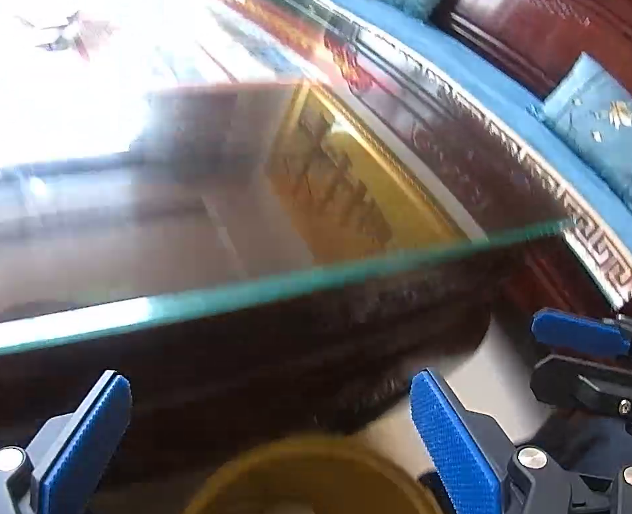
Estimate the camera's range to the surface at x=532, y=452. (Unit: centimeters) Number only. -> 7.2
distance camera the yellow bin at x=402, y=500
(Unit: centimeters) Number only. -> 37.7
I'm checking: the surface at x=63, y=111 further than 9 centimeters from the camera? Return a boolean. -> true
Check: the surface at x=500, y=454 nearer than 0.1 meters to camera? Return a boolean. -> true
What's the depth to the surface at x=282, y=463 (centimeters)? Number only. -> 38.4
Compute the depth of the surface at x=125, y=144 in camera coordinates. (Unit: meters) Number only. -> 0.197
